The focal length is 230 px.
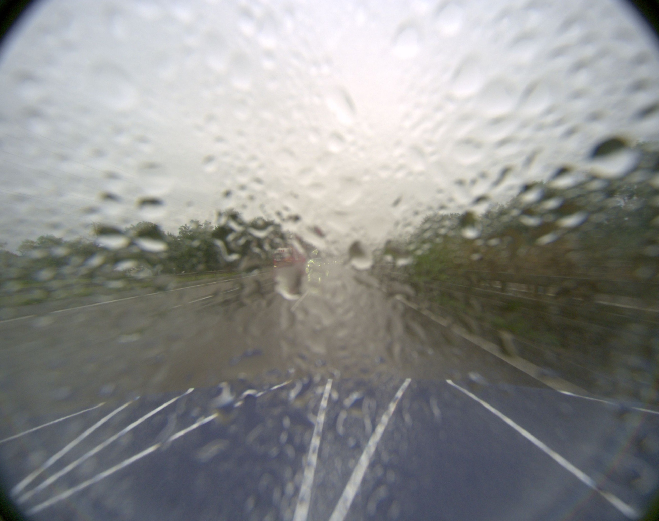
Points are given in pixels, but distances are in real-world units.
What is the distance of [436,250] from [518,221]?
38683mm

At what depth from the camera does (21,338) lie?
5548 mm

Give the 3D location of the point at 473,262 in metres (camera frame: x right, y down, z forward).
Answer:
(4.79, -0.02, 7.75)

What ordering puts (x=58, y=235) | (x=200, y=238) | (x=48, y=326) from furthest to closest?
(x=58, y=235)
(x=200, y=238)
(x=48, y=326)

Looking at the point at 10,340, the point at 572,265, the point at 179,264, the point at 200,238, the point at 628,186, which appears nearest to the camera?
the point at 572,265

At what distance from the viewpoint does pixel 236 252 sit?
5301cm

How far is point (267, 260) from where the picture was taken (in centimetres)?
6110

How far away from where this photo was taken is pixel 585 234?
28.1 metres

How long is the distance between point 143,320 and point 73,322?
209 centimetres

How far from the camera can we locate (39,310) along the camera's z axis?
9190 mm

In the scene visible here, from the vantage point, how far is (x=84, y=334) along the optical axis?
5717mm

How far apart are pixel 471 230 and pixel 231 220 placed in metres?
53.8

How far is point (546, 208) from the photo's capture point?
32153mm

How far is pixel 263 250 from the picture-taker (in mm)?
62685

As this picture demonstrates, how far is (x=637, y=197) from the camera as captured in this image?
25.6 metres

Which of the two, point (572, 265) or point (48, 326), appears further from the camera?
point (48, 326)

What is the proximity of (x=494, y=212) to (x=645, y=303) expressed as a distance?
53321 millimetres

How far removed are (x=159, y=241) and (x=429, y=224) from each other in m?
74.6

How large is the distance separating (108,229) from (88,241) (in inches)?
201

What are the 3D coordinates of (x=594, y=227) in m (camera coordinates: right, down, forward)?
(30.37, -4.14, 26.62)

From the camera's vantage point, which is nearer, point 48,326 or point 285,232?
point 48,326

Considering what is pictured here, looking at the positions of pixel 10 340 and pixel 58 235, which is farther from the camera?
pixel 58 235

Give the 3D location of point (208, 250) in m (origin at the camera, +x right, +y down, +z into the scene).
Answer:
(-27.16, -2.71, 51.45)
